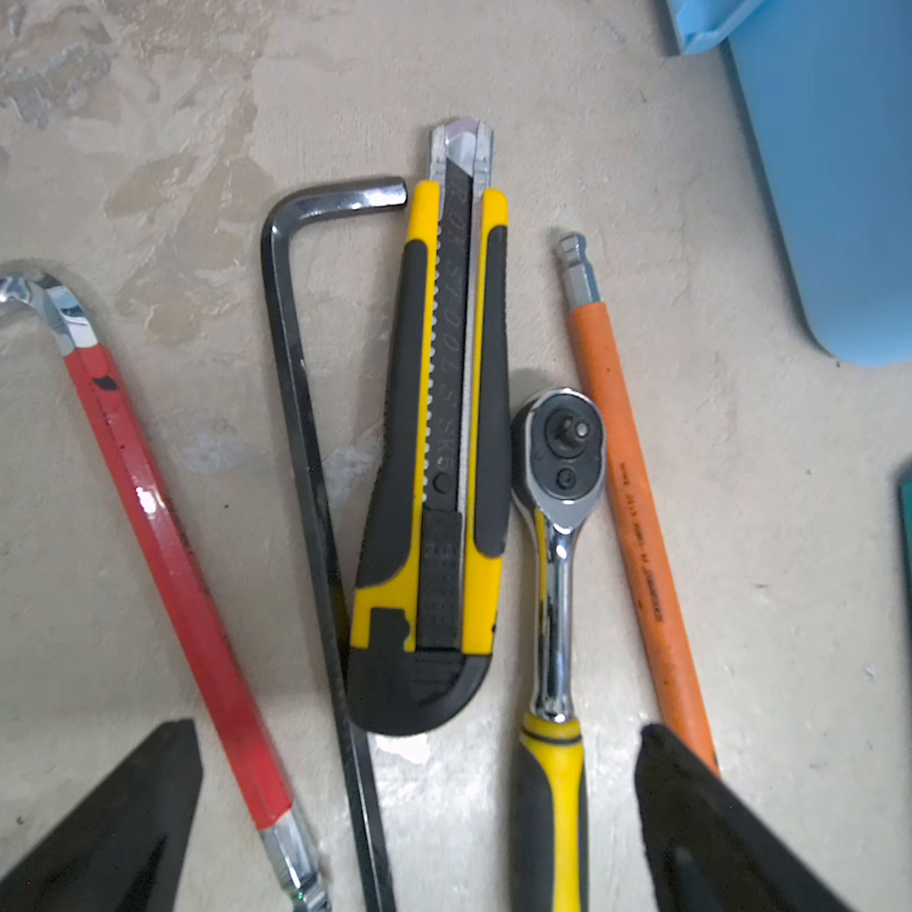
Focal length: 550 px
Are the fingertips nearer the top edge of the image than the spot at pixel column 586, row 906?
Yes.
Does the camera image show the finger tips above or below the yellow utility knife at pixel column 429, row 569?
Below.
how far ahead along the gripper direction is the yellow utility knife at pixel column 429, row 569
About 2.0 in.
